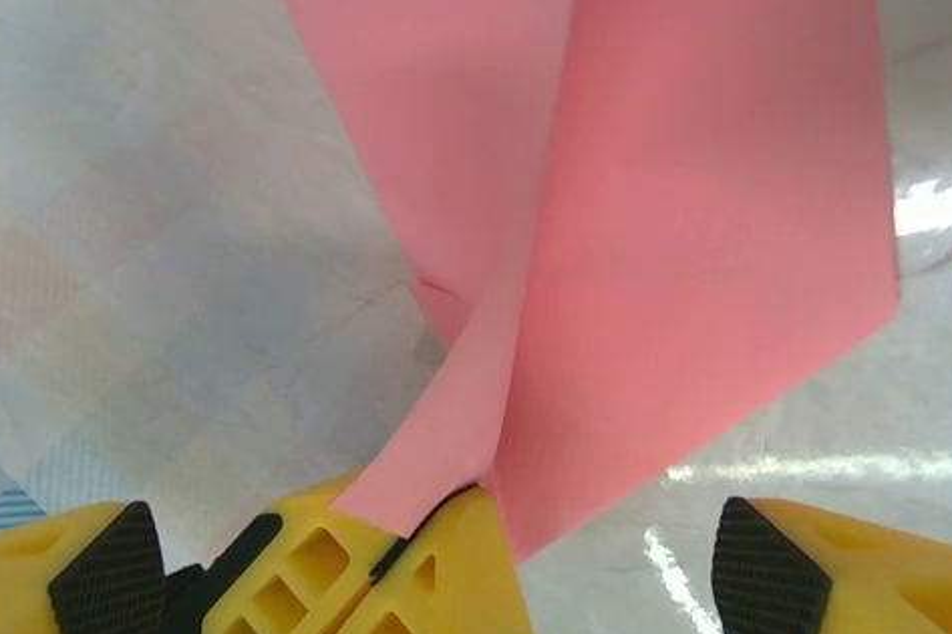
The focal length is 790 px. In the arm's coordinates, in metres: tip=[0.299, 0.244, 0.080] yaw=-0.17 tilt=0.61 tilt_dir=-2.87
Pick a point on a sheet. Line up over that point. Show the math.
Sheet: at (675, 119)
Spot straight below the gripper: (646, 220)
Offset right in the image ≈ 0.001 m
Offset up in the image ≈ 0.022 m
Image right, in the arm's axes = (cos(yaw), sin(yaw)) = (cos(-0.17), sin(-0.17)) = (0.986, -0.169)
Image up, in the arm's axes = (-sin(yaw), cos(yaw)) = (0.169, 0.986)
Move = offset right * image right + offset up * image up = 0.001 * (0.986, -0.169) + 0.022 * (0.169, 0.986) = (0.005, 0.022) m
Target = tip + move = (0.299, 0.244) + (0.005, 0.022) = (0.304, 0.266) m
Distance to move = sqrt(0.005^2 + 0.022^2) = 0.023 m
Lined up already (within 0.02 m)? 0.023 >= 0.02, so no
